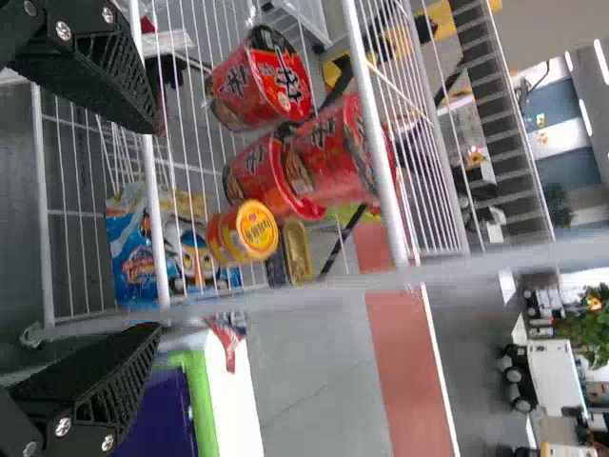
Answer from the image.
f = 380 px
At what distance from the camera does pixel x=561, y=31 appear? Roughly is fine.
About 171 centimetres.
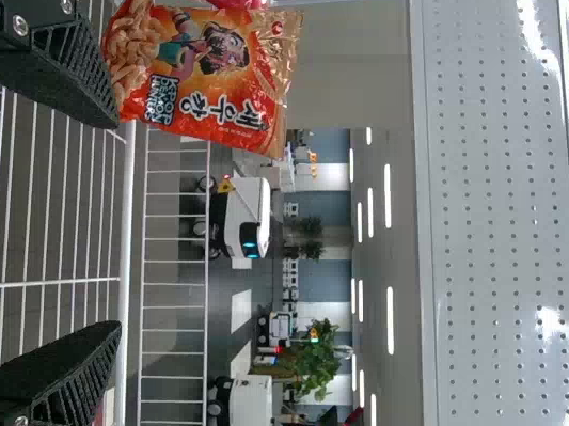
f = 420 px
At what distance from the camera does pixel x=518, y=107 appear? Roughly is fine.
About 49 centimetres.
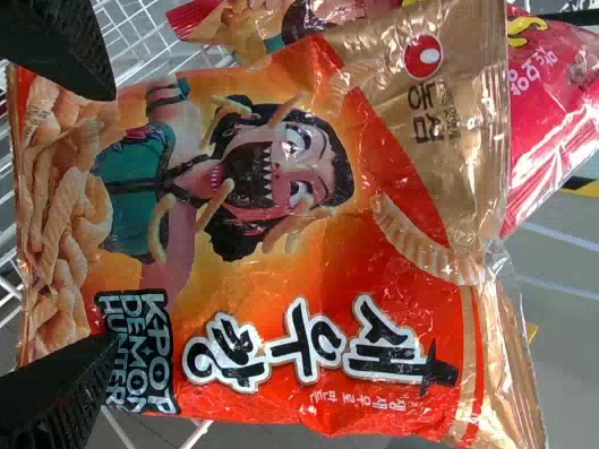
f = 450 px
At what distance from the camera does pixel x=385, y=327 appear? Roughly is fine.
About 14 centimetres.
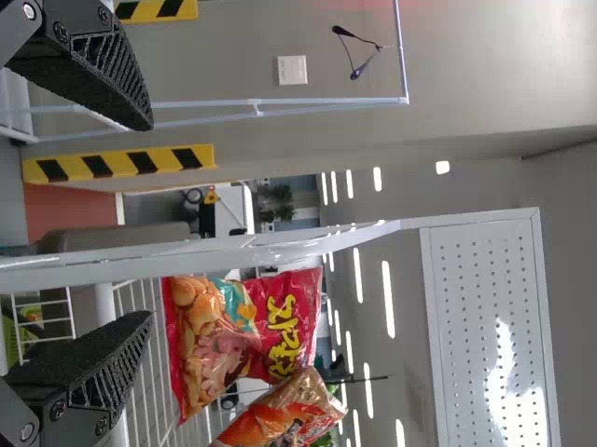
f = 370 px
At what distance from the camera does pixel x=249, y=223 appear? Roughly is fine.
About 392 centimetres.
